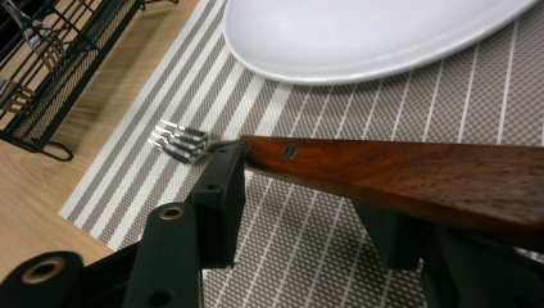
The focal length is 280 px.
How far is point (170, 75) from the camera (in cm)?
23.8
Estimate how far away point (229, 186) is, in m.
0.078
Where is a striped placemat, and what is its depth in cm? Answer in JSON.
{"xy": [465, 99], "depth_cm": 12.1}
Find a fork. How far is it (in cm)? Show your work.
Pixel: (186, 143)
Opposite edges: (185, 164), (195, 130)
Apparent size = sqrt((195 - 185)**2 + (164 - 130)**2) = 35 px
Physical size ~ 2.4 cm
Depth = focal length * physical size / apparent size = 280 * 2.4 / 35 = 19.2 cm
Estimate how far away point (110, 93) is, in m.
0.271
